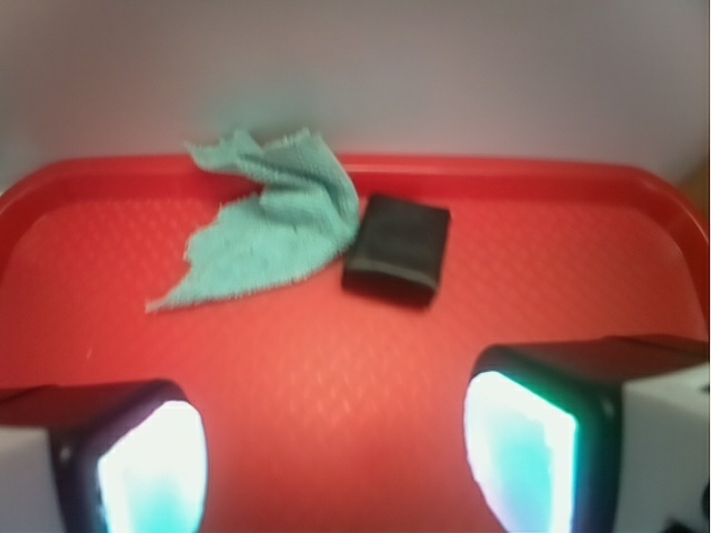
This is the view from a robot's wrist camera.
What width must the gripper clear to close on the black block seen at <399, 250>?
Approximately 39 millimeters.
Q: distance between the cloth seen at <272, 222> and the black block seen at <399, 250>?
Approximately 67 millimeters.
